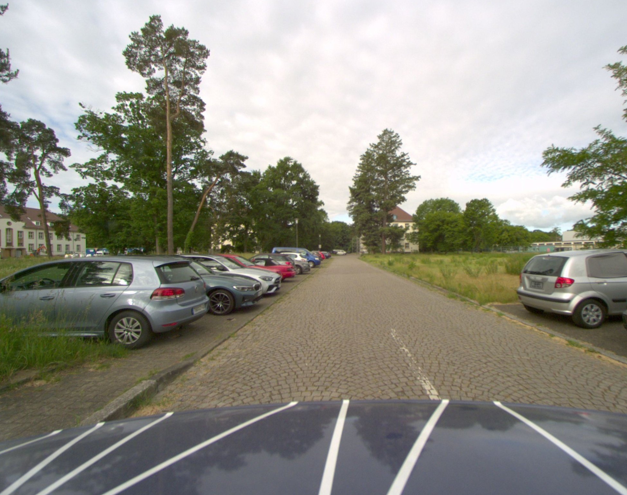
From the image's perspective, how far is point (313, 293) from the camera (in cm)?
1159

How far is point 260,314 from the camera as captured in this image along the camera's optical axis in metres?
8.18

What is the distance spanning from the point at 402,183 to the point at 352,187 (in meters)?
11.5

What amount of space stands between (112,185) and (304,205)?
43.5 metres

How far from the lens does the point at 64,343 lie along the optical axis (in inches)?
172

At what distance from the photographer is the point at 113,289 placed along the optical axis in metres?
5.07

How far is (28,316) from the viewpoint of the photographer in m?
4.65

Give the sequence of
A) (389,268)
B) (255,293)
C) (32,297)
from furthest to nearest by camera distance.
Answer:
(389,268) → (255,293) → (32,297)

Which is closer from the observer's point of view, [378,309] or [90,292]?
[90,292]

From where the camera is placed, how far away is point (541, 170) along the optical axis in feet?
28.6

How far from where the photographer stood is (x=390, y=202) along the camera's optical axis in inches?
2462

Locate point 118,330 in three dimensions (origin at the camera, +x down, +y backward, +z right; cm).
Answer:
(129, -489, -295)

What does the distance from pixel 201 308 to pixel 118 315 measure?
1.39 m

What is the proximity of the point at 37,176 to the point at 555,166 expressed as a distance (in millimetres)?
63682

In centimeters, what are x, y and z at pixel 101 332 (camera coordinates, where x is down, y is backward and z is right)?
(134, -498, -324)

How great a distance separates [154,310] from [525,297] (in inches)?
289

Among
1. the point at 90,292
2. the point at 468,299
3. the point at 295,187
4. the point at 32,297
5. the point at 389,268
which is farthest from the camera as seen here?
the point at 295,187

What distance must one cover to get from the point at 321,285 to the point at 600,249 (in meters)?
10.7

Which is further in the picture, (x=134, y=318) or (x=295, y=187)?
(x=295, y=187)

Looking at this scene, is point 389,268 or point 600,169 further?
point 389,268

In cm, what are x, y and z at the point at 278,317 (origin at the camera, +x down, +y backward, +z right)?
(185, -787, -85)

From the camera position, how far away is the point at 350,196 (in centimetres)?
7574

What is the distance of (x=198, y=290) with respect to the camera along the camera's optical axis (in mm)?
5916
